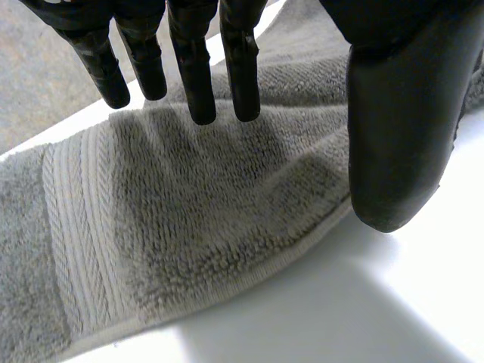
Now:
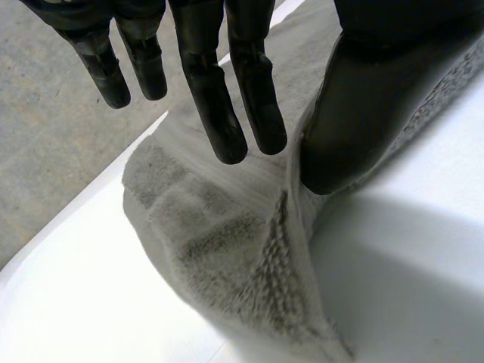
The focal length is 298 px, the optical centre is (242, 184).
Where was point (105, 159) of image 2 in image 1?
[75, 106]
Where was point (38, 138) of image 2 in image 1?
[15, 71]
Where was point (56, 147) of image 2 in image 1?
[30, 84]
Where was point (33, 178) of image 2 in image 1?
[4, 106]
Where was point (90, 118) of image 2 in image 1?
[67, 65]
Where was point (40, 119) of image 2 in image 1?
[19, 55]
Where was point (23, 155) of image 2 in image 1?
out of view
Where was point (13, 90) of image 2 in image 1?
out of view
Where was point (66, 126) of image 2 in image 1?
[44, 68]
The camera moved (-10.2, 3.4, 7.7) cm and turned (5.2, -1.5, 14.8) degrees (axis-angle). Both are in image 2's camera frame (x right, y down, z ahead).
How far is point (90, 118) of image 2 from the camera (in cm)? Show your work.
Match in image 1: (67, 65)
Lens distortion: small
With the camera's turn undone = (67, 65) rotated by (-5.2, 1.5, -14.8) degrees = (61, 142)
Shift in x = 61 − 90 = -29 px
Pixels from centre = 61 − 242 = -181 px
Depth = (focal length × move right − pixels from centre × move ahead) ÷ shift = (298 × (-10.2) − (-181) × 7.7) ÷ (-29) = (-3039.6 − (-1393.7)) ÷ (-29) = -1645.9 ÷ (-29) = 56.8 cm
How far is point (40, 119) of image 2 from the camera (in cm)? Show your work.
Match in image 1: (19, 55)
Lens distortion: small
With the camera's turn undone = (19, 55) rotated by (-5.2, 1.5, -14.8) degrees = (15, 144)
Shift in x = 15 − 40 = -25 px
Pixels from centre = 15 − 242 = -227 px
Depth = (focal length × move right − pixels from centre × move ahead) ÷ shift = (298 × (-10.2) − (-227) × 7.7) ÷ (-25) = (-3039.6 − (-1747.9)) ÷ (-25) = -1291.7 ÷ (-25) = 51.7 cm
